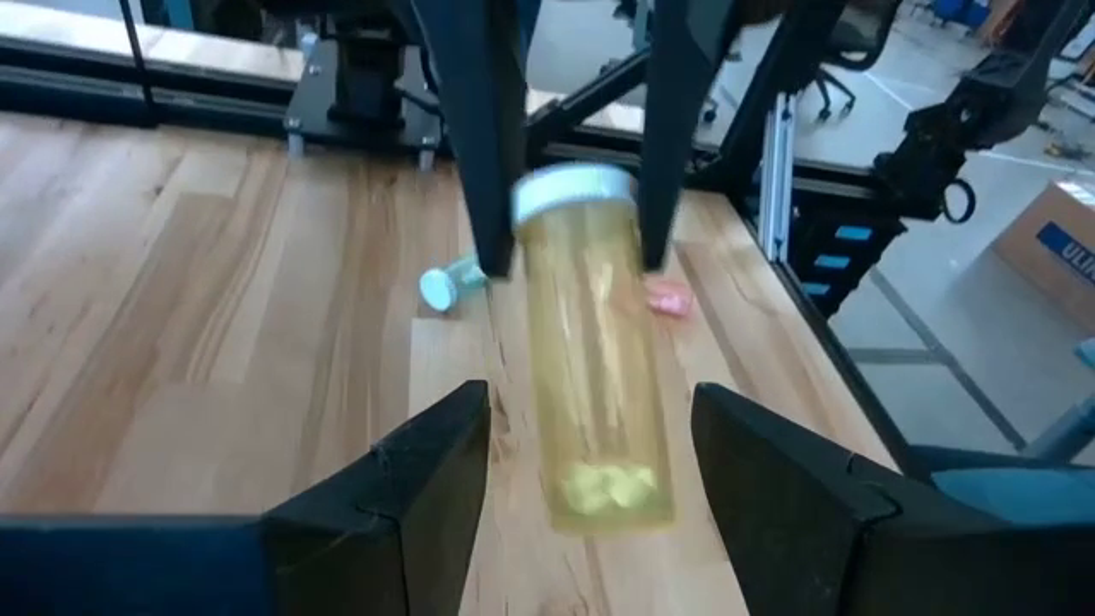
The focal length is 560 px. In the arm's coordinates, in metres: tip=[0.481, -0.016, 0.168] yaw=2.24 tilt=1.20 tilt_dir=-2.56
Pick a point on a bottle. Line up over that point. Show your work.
Bottle: at (594, 370)
Where the gripper would land: (602, 409)
Gap right in the image: about -0.004 m
Gap up in the image: about 0.000 m
Image right, in the arm's axes = (cos(yaw), sin(yaw)) = (cos(2.24), sin(2.24)) = (-0.620, 0.784)
Image up, in the arm's axes = (-sin(yaw), cos(yaw)) = (-0.784, -0.620)
Move = gap right * image right + gap up * image up = -0.004 * (-0.620, 0.784) + 0.000 * (-0.784, -0.620) = (0.002, -0.003) m
Target = tip + move = (0.481, -0.016) + (0.002, -0.003) = (0.483, -0.019) m
Distance to move = sqrt(0.002^2 + (-0.003)^2) = 0.004 m
Lined up before moving (within 0.02 m)? 0.004 < 0.02, so yes
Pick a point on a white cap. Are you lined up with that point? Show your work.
White cap: at (438, 291)
Where the gripper would land: (602, 409)
Gap right in the image: about -0.052 m
Gap up in the image: about 0.205 m
Image right, in the arm's axes = (cos(yaw), sin(yaw)) = (cos(2.24), sin(2.24)) = (-0.620, 0.784)
Image up, in the arm's axes = (-sin(yaw), cos(yaw)) = (-0.784, -0.620)
Move = gap right * image right + gap up * image up = -0.052 * (-0.620, 0.784) + 0.205 * (-0.784, -0.620) = (-0.128, -0.168) m
Target = tip + move = (0.481, -0.016) + (-0.128, -0.168) = (0.353, -0.184) m
Distance to move = sqrt((-0.128)^2 + (-0.168)^2) = 0.211 m
Lined up (within 0.02 m)? 0.211 >= 0.02, so no
